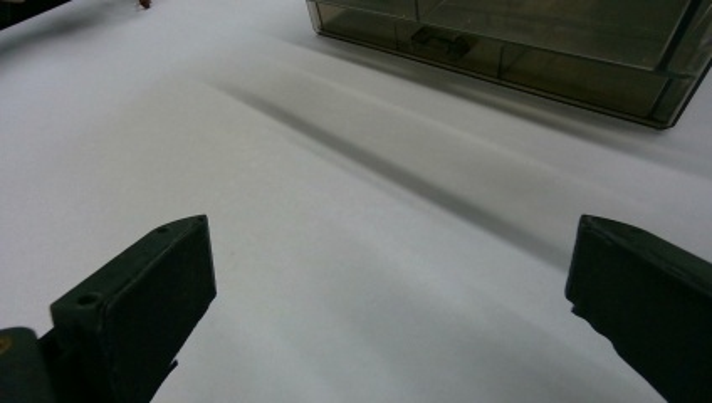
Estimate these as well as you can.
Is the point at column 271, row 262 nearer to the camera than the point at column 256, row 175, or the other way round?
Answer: point at column 271, row 262
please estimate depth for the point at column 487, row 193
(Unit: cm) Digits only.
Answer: 15.9
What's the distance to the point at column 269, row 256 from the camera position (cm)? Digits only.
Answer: 15.9
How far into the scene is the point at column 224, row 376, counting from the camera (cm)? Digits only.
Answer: 12.9
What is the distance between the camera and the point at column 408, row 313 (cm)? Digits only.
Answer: 13.2
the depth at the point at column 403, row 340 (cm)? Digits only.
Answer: 12.6
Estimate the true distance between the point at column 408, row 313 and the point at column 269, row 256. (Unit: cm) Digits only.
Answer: 6.5
